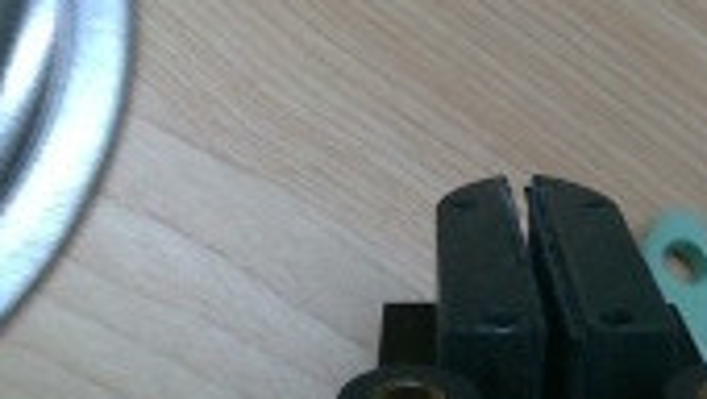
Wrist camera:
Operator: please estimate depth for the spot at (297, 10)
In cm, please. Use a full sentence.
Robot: The distance between the lens and the spot at (297, 10) is 15.4 cm.
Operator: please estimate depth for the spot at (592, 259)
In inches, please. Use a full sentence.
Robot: The spot at (592, 259) appears at a camera distance of 3.3 in.
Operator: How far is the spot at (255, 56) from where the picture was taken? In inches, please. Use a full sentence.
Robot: From the viewpoint of this photo, the spot at (255, 56) is 5.9 in away.
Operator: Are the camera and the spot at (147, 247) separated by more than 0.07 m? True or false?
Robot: true
